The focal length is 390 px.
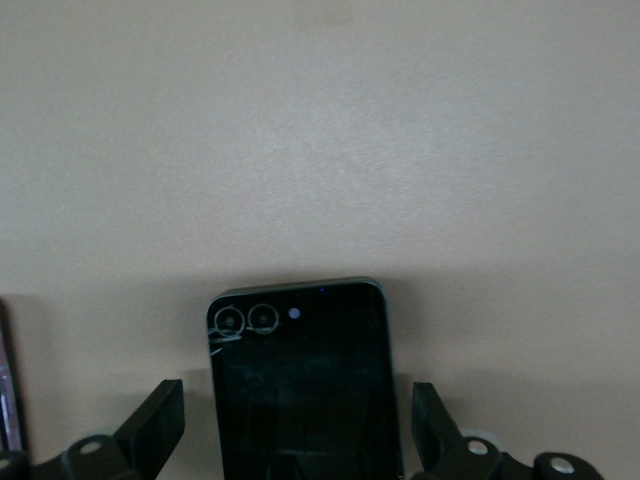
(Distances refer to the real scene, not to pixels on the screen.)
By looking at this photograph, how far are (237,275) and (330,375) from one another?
5.5 cm

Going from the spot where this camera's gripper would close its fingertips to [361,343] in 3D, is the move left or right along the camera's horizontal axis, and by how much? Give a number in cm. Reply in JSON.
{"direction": "right", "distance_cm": 2.5}

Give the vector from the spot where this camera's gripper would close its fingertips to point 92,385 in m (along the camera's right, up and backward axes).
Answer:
(-0.088, 0.002, 0.000)

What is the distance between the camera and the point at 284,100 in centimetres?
15.9

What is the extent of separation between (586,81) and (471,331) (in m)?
0.112

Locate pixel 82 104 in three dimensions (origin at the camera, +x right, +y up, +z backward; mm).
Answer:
(-101, 59, -161)

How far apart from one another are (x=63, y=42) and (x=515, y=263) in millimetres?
209

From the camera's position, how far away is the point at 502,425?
16.1 centimetres

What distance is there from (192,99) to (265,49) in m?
0.037

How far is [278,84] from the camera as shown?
0.523ft

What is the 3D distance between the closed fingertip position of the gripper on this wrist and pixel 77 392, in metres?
0.095

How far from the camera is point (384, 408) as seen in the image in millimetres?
147

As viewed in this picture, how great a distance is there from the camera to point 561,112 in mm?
157

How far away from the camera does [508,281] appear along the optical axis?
0.524 ft

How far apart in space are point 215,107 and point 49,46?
0.074m

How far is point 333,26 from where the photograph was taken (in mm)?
158

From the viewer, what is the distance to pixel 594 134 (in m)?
0.157

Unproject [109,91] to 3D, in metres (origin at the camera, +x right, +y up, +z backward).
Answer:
(-0.089, 0.064, -0.161)

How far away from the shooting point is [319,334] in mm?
147

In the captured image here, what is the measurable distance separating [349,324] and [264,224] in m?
0.054

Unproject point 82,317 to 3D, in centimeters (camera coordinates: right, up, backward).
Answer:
(-10.3, -3.1, -16.4)

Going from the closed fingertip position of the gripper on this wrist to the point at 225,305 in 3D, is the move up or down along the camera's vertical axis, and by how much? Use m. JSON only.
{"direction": "up", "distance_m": 0.039}
